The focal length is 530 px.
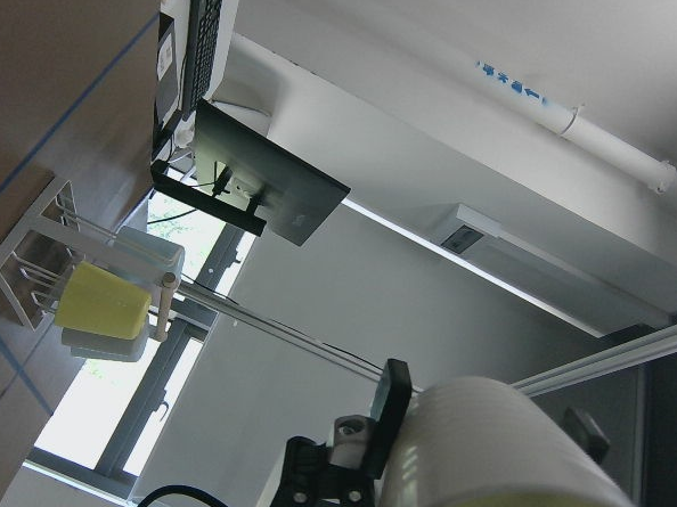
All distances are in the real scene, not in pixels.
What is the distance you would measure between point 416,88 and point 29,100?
212.2cm

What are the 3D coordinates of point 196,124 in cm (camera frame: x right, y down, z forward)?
(-27.1, -24.6, 100.7)

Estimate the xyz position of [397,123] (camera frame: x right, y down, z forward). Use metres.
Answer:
(0.259, -0.575, 2.352)

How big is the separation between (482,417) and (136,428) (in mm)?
2578

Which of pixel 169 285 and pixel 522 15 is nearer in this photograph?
pixel 169 285

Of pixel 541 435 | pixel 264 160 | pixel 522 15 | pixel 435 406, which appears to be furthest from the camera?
pixel 522 15

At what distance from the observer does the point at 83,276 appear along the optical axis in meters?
0.556

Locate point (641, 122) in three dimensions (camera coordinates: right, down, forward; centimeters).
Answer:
(155.0, -67.2, 273.9)

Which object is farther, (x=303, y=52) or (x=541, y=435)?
(x=303, y=52)

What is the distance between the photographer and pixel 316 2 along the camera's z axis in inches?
93.92

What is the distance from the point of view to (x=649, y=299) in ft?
9.210

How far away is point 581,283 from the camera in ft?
9.292

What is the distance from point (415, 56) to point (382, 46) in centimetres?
16.0

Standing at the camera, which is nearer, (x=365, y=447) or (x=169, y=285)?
(x=365, y=447)

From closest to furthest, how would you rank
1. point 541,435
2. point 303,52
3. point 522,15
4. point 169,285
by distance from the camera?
point 541,435 < point 169,285 < point 303,52 < point 522,15

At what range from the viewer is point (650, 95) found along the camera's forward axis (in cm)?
260.6

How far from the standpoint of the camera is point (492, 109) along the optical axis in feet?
8.200

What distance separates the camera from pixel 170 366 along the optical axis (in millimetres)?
2574

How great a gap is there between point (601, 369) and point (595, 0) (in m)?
1.965

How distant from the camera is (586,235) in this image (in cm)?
255.6

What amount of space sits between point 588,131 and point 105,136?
7.762ft

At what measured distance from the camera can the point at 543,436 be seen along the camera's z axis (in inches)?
6.91

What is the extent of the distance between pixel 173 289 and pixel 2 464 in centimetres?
63.0
